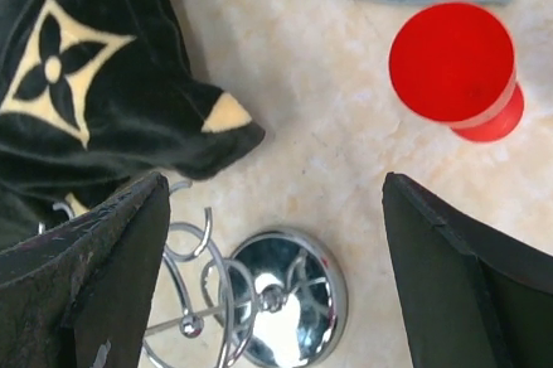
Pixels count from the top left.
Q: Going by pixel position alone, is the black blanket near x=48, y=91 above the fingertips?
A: Yes
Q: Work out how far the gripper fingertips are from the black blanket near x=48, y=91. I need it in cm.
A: Approx. 40.3 cm
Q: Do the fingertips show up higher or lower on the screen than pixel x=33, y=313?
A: Higher
